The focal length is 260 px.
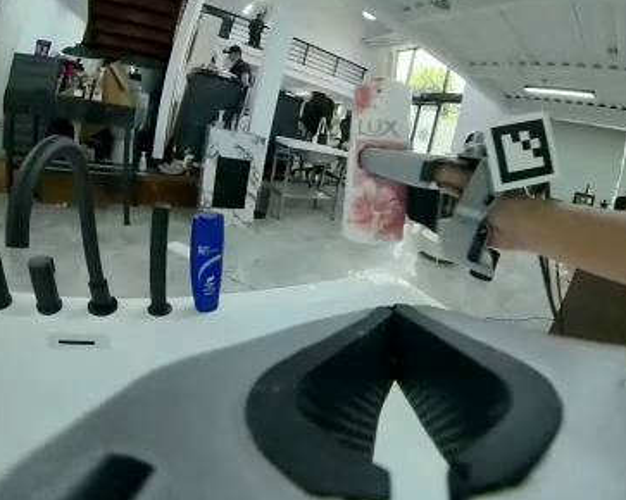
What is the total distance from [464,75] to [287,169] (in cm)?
351.9

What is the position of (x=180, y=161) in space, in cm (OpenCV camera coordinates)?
(-132.2, -79.1, 240.4)

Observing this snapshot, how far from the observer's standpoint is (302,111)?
300.8cm

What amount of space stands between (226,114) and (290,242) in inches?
52.34

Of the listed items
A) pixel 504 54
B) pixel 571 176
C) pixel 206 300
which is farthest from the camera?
pixel 571 176

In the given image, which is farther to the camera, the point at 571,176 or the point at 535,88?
the point at 571,176

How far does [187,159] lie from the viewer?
2348 mm

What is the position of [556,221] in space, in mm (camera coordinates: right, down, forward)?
(217, -13, 172)

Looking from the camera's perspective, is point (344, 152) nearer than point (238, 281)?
No

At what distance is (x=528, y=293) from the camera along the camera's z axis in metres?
1.884

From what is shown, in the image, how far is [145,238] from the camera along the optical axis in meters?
1.825

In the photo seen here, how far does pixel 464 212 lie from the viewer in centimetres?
20.2

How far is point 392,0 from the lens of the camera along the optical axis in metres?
2.170

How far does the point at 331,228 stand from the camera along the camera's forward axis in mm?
2732

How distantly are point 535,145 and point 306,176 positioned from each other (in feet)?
11.270

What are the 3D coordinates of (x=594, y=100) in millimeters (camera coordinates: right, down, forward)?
(4881, -2370, 2339)

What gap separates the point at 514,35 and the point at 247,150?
3579 millimetres

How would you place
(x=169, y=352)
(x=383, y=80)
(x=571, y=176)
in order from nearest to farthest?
(x=383, y=80) < (x=169, y=352) < (x=571, y=176)

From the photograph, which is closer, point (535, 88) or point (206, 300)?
point (206, 300)

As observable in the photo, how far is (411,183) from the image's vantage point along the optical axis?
0.724ft

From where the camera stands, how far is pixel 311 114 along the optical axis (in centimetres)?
292.7

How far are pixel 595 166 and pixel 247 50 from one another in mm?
8452

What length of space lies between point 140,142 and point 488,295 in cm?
355.3
